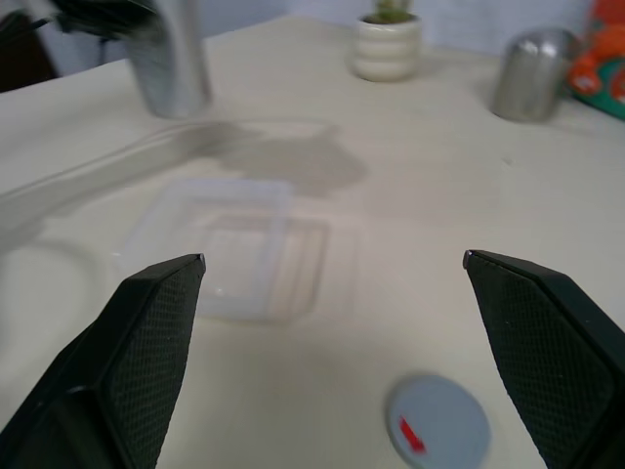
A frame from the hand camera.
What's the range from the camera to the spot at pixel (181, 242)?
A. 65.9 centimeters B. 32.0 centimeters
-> B
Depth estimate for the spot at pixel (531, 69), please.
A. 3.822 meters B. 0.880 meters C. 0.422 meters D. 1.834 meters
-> C
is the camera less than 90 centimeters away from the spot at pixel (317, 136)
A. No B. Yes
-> B
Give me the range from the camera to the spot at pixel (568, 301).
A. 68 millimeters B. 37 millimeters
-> A
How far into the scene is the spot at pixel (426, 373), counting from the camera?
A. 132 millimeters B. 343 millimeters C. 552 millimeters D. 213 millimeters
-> D
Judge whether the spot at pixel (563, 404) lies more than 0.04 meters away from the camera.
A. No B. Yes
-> B
